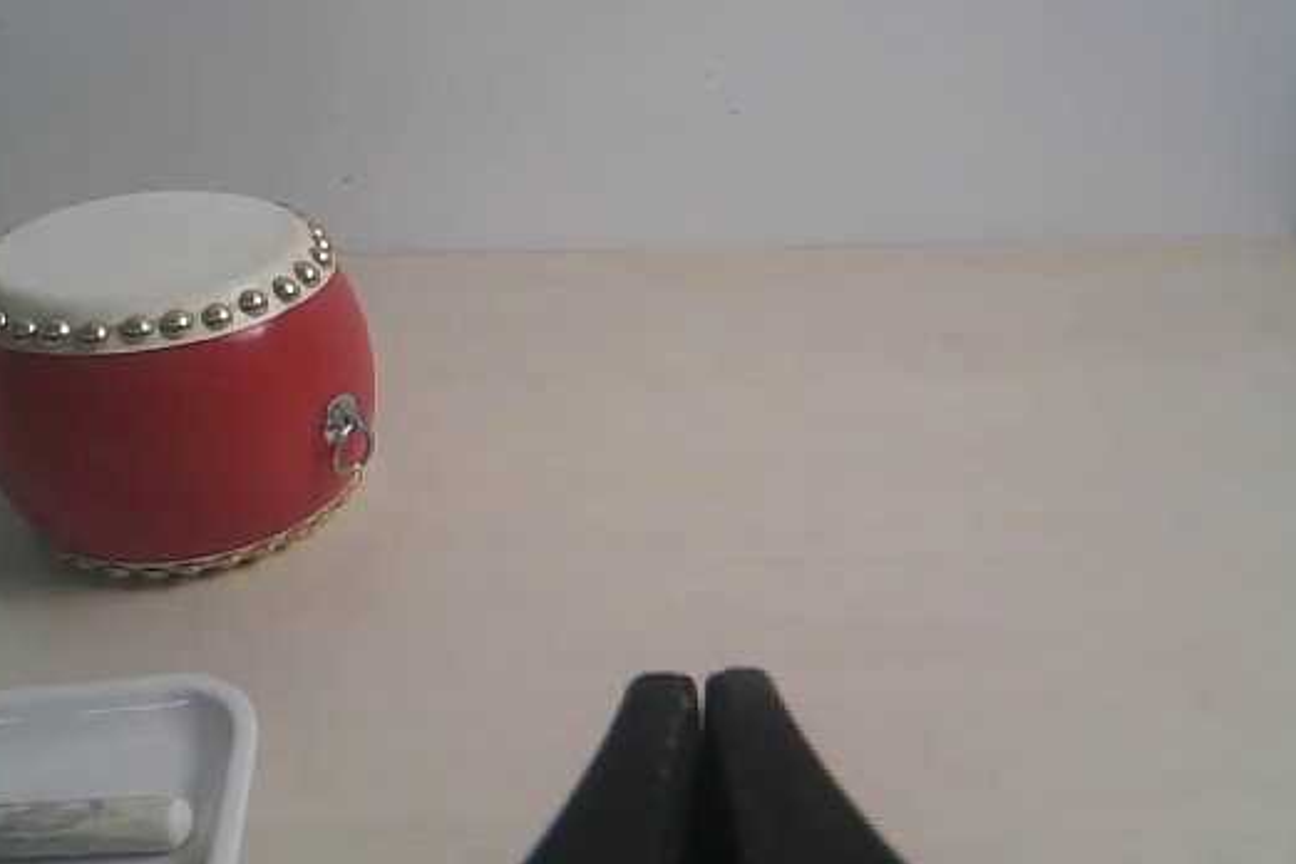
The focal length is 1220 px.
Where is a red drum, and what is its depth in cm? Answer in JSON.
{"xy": [170, 371], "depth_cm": 38.8}
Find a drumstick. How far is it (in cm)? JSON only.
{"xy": [75, 825], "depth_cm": 33.2}
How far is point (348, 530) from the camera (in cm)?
46.2
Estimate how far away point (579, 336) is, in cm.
60.3
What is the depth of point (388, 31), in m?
0.626
